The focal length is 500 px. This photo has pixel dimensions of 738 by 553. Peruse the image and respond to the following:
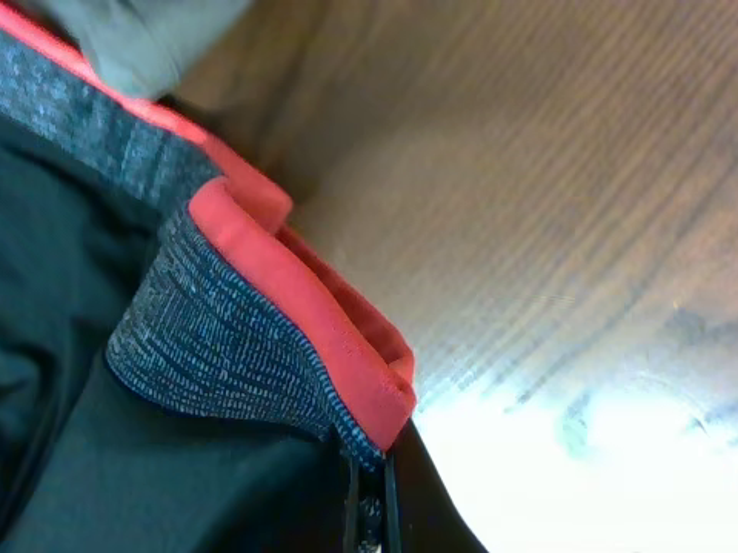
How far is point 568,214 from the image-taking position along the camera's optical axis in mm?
219

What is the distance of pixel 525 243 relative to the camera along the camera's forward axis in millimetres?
223

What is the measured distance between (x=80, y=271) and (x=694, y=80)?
12.03 inches

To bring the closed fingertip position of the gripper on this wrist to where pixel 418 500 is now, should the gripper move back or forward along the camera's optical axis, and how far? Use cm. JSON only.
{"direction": "back", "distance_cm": 3.1}

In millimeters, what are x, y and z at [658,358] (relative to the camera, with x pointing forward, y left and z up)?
(220, -129, -37)

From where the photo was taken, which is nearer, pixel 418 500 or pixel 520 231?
pixel 418 500

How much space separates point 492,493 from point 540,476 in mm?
24

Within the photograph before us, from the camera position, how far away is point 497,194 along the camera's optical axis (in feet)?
0.730

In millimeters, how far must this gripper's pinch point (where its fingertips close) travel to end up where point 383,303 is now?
144

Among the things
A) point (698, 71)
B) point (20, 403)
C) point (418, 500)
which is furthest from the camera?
point (20, 403)

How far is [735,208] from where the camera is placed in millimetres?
207

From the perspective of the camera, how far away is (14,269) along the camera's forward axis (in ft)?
0.893

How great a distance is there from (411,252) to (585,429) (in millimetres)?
115

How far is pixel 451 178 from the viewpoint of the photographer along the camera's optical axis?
22.5cm

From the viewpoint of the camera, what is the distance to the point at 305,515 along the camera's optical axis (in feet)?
0.200

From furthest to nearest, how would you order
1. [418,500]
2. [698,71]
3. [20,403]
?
[20,403], [698,71], [418,500]

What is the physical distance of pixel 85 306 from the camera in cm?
27.2

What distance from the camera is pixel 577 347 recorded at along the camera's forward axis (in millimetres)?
225

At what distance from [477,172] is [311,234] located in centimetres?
8.2

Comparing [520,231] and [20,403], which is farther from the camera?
[20,403]

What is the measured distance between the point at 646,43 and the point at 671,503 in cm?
20.4

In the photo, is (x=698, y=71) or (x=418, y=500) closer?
(x=418, y=500)

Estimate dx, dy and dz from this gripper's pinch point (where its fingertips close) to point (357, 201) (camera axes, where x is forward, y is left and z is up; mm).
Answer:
(139, 6, 69)

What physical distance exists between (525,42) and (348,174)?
0.096m

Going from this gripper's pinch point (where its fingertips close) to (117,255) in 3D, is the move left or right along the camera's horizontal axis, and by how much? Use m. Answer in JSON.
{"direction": "left", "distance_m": 0.134}

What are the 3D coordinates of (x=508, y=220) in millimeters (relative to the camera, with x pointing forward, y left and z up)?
(223, -63, 25)

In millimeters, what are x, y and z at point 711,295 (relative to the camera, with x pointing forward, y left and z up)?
(213, -148, -8)
